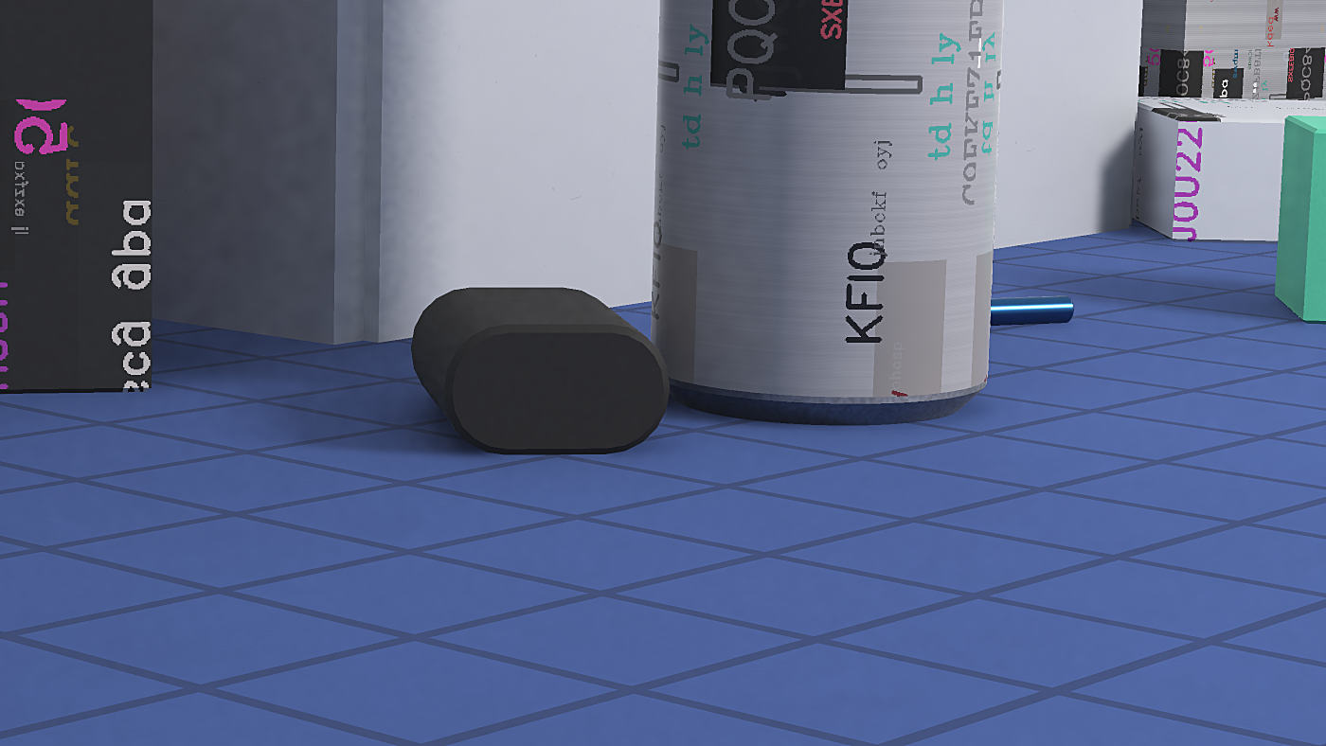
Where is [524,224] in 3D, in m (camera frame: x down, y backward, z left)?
(-0.027, -0.580, 0.025)

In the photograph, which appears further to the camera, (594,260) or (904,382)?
(594,260)

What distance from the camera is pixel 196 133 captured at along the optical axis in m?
0.561

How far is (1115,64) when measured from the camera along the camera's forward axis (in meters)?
0.754

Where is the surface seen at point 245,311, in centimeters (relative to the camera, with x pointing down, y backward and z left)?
(-1.1, -55.8, 7.3)

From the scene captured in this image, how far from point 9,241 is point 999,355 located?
17.5 centimetres

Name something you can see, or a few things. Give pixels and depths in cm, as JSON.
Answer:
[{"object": "charger", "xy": [539, 371], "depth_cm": 44.6}]

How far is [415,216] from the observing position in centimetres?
55.5

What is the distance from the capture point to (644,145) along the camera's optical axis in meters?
0.607

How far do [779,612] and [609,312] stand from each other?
0.114 metres

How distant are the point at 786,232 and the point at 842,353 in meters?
0.020

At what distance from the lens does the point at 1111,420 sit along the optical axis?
49.1cm

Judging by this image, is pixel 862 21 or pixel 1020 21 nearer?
pixel 862 21

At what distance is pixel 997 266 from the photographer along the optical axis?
686 millimetres

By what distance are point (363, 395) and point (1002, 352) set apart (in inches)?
4.90

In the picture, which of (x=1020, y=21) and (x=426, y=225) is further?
(x=1020, y=21)

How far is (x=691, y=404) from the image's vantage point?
49.0 cm

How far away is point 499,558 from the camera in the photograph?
38.1cm
